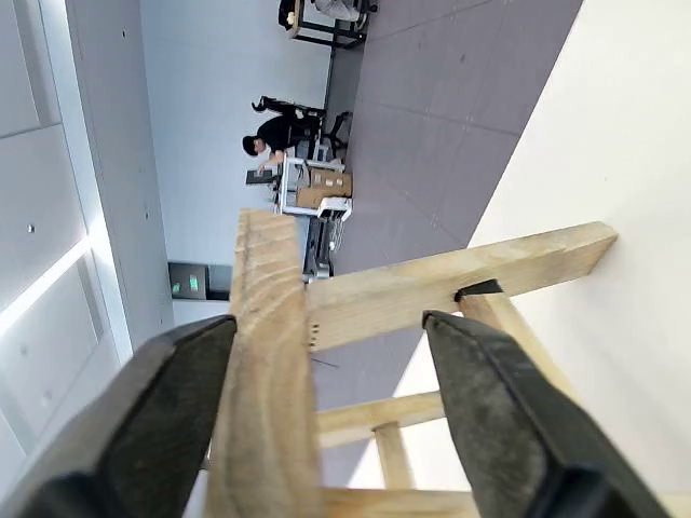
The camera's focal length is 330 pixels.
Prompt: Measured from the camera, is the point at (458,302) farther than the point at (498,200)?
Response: nope

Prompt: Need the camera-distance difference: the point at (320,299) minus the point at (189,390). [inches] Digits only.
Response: 2.1

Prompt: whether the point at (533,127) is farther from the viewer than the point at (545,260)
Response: yep

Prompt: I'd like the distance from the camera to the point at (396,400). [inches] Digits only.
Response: 9.5

